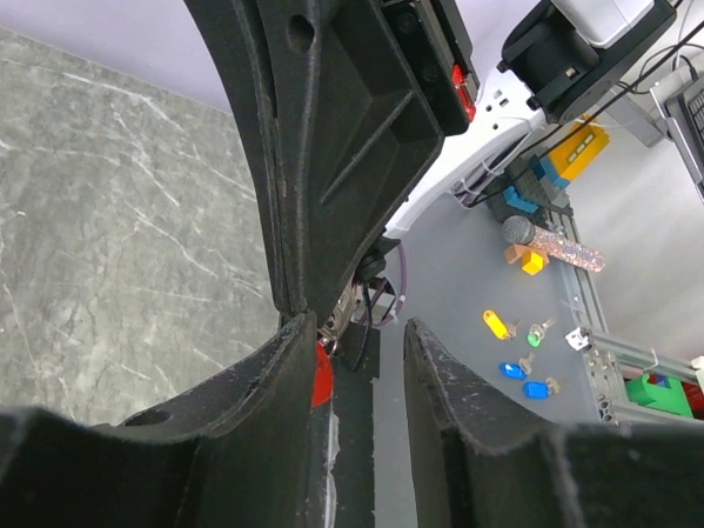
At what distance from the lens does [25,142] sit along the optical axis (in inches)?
22.65

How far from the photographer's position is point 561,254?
0.884m

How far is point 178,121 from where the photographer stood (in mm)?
692

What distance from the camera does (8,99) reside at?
59.6 centimetres

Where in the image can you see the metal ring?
(335,322)

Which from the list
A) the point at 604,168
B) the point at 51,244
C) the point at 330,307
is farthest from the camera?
the point at 604,168

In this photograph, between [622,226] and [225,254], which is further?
[622,226]

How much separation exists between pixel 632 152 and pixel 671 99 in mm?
591

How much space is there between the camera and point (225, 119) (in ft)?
2.410

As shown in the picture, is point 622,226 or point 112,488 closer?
point 112,488

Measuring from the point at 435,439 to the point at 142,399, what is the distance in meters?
0.478

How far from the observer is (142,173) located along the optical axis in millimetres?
623

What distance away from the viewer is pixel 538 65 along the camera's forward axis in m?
0.442

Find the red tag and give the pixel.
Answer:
(320, 374)

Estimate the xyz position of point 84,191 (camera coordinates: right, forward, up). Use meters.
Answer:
(-0.295, 0.575, 0.080)

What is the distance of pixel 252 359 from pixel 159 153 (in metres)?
0.607

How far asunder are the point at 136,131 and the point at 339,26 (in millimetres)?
577

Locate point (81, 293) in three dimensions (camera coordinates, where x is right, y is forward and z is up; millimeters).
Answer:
(-266, 514, -29)

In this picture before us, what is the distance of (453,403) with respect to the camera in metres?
0.083
